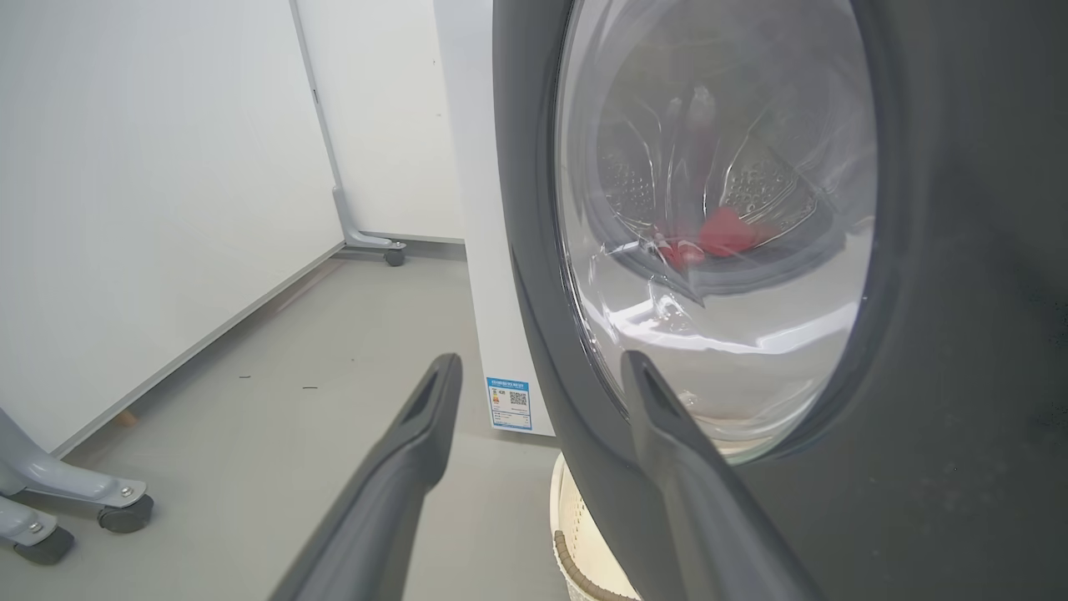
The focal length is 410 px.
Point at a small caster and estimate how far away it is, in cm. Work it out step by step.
Pixel: (123, 520)
Opposite edges: (100, 525), (152, 509)
Size in the image = sqrt((152 - 100)^2 + (525 - 509)^2) = 54 px
True size: about 7.1 cm
Distance = focal length * true size / size in the image = 410 * 7.1 / 54 = 53.9 cm
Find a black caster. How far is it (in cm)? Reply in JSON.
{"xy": [395, 255], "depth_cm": 120.9}
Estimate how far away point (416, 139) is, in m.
1.095
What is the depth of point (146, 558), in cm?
49.6
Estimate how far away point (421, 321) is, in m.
0.939
